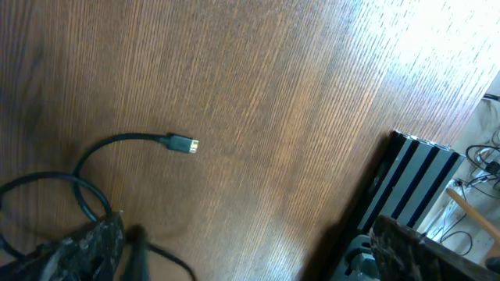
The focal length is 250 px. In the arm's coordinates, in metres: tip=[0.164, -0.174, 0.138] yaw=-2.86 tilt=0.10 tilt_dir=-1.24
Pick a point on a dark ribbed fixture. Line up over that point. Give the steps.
Dark ribbed fixture: pixel (406, 179)
Where the gripper would land: (249, 124)
Gap right in the image ≈ 0.147 m
Gap up in the image ≈ -0.049 m
Image right, in the arm's axes = (cos(yaw), sin(yaw)) = (cos(-2.86), sin(-2.86)) = (-0.961, -0.278)
Image up, in the arm's axes = (-sin(yaw), cos(yaw)) = (0.278, -0.961)
Move = gap right · image right + gap up · image up = 0.147 · (-0.961, -0.278) + (-0.049) · (0.278, -0.961) = (-0.155, 0.006) m
Target = tip + move = (0.164, -0.174) + (-0.155, 0.006) = (0.009, -0.168) m
Distance to move = √((-0.155)² + 0.006²) = 0.155 m
Lined up to begin with (within 0.02 m)? 0.155 ≥ 0.02, so no
